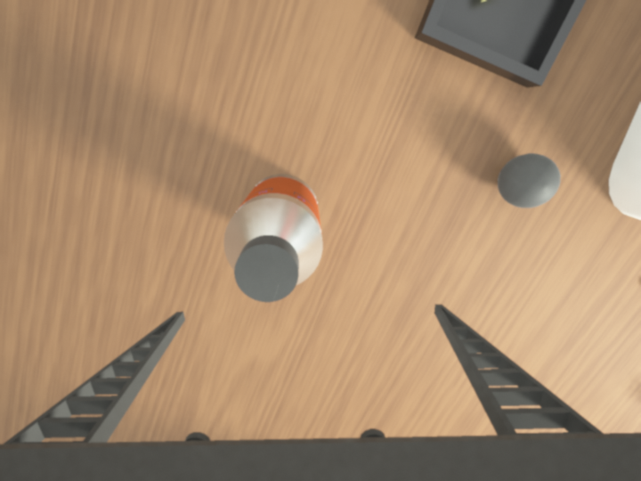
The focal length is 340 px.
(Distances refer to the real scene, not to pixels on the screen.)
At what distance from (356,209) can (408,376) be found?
0.585 ft

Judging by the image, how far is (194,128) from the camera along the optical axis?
249 millimetres

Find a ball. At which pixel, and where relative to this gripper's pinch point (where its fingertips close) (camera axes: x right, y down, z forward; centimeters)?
(529, 180), offset (14.9, -7.2, 9.2)

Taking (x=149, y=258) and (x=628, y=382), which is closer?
(x=149, y=258)

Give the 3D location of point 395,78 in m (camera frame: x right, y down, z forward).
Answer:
(0.054, -0.115, 0.243)

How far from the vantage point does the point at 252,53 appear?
234 millimetres

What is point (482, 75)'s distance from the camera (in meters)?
0.24

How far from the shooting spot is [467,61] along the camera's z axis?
0.24 meters

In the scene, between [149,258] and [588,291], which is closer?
[149,258]

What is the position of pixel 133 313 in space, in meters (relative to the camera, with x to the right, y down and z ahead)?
(-0.164, 0.064, 0.299)

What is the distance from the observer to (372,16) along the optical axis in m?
0.23

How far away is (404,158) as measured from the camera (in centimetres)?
26.3

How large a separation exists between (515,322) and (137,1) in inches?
15.44

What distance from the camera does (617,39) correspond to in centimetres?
24.0

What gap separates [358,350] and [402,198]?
5.87 inches

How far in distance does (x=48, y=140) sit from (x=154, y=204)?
83 mm

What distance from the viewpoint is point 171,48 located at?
0.23 m

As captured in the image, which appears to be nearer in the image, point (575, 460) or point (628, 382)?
point (575, 460)

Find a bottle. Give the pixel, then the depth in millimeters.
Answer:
(274, 238), 163 millimeters
